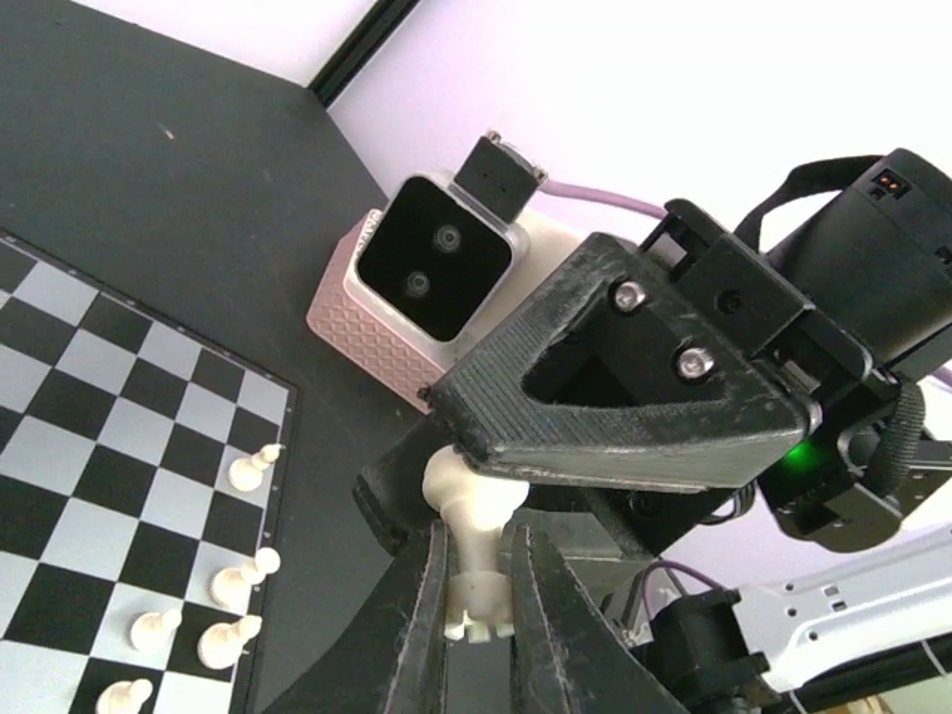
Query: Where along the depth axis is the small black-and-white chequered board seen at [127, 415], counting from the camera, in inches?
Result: 12.1 inches, roughly.
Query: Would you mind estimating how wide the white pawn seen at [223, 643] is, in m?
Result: I'd say 0.018 metres.
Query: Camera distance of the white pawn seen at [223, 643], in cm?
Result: Its depth is about 26.6 centimetres.
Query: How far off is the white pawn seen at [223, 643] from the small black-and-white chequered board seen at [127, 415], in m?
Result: That's roughly 0.129 metres.
